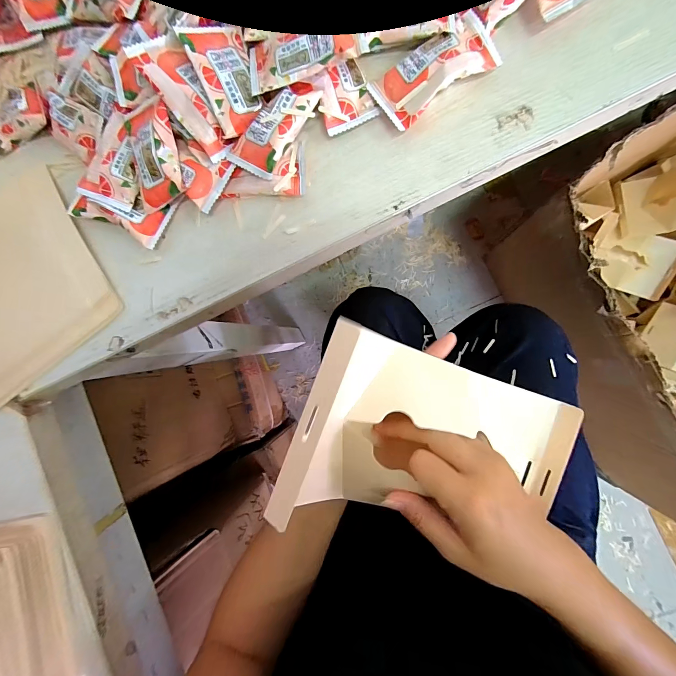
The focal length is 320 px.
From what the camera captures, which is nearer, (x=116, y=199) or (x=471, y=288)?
(x=116, y=199)

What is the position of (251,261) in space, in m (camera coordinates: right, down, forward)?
(-0.062, -0.055, 0.227)

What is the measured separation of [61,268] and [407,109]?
0.890 feet

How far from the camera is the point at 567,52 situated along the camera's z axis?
0.196 m

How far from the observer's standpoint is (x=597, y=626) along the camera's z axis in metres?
0.197

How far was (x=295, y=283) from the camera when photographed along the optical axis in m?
0.952

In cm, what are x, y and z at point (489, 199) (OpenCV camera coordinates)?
(40.2, -36.8, 84.3)

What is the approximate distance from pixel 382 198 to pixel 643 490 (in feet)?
2.758

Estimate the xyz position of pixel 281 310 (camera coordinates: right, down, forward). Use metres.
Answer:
(-0.181, -0.090, 1.024)

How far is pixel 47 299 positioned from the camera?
0.236m

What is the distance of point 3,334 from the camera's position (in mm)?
244

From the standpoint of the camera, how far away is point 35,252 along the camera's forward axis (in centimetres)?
23.7

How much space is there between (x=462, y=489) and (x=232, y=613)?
220 mm

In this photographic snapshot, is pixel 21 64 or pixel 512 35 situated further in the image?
pixel 21 64

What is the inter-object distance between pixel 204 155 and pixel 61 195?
130mm

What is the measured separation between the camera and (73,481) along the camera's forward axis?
0.896 ft

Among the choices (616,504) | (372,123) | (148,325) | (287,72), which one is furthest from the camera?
(616,504)

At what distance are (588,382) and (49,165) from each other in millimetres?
813

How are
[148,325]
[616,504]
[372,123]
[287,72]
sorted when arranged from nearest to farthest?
[287,72]
[372,123]
[148,325]
[616,504]

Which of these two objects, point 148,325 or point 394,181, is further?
point 148,325

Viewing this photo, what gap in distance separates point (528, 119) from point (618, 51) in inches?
2.43

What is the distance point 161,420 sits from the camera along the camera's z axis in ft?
1.702

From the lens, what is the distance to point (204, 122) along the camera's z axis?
20.8 cm
